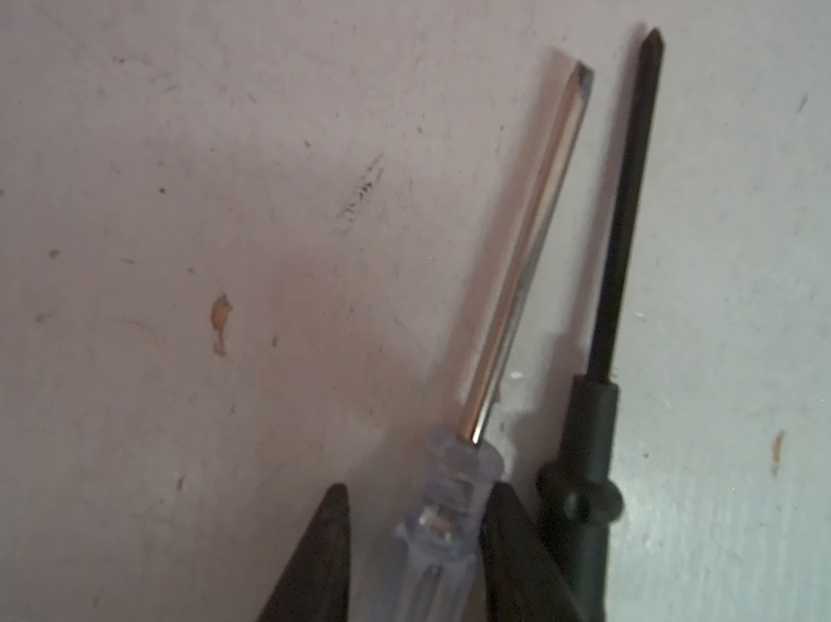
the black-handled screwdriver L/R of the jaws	Right
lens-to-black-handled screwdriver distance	9.1 centimetres
